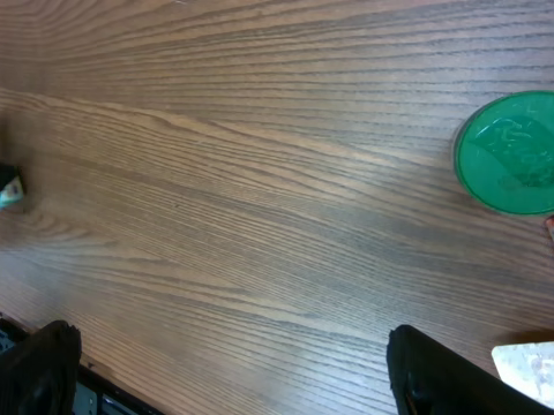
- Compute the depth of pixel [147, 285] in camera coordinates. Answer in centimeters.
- Approximately 43.8 cm
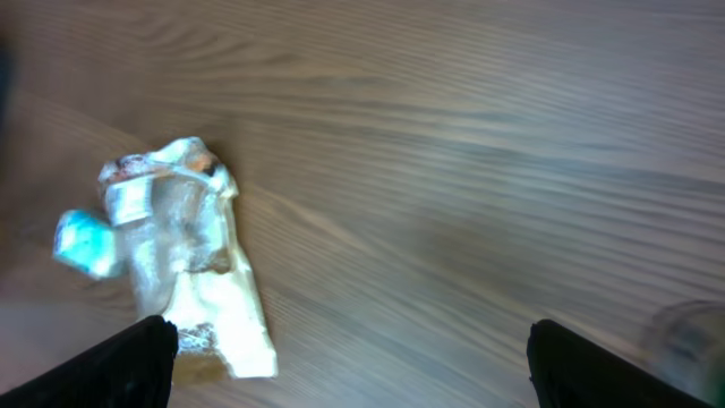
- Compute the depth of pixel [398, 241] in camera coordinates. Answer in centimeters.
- Approximately 28.9 cm
